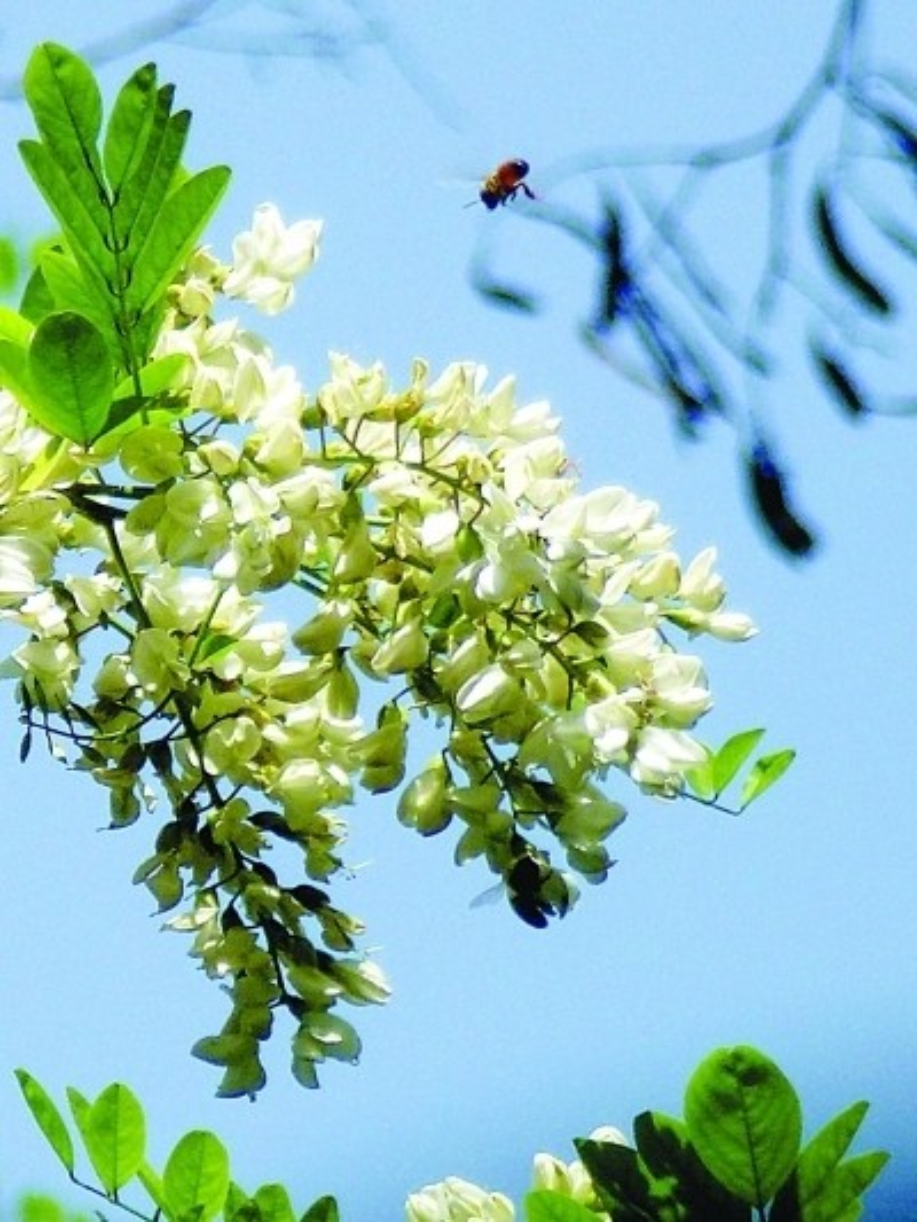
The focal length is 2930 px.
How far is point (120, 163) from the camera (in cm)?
72.6
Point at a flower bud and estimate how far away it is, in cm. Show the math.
Position in the image: (427, 801)
Opposite edges: (420, 833), (436, 757)
Apparent size = sqrt((436 - 420)^2 + (833 - 757)^2) = 78 px
True size: about 2.1 cm
Distance = focal length * true size / apparent size = 2930 * 2.1 / 78 = 78.9 cm
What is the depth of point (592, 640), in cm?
79.0
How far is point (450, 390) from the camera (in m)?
0.80
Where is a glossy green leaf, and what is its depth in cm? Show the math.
Position in the image: (72, 216)
Opposite edges: (28, 141), (106, 292)
Apparent size = sqrt((106 - 28)^2 + (292 - 141)^2) = 170 px
True size: about 4.2 cm
Distance = focal length * true size / apparent size = 2930 * 4.2 / 170 = 72.4 cm
